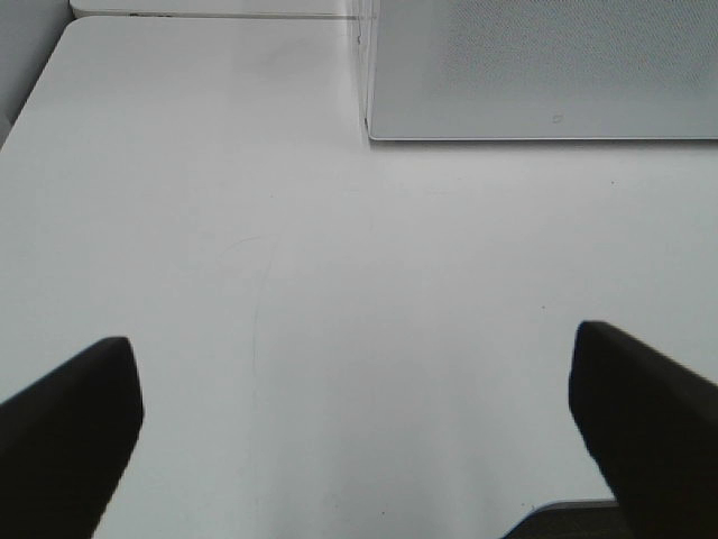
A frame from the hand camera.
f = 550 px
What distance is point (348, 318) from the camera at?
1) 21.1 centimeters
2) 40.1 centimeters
2
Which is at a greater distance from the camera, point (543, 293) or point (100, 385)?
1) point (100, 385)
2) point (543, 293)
2
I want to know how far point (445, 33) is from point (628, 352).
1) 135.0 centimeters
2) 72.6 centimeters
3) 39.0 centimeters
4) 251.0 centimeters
3
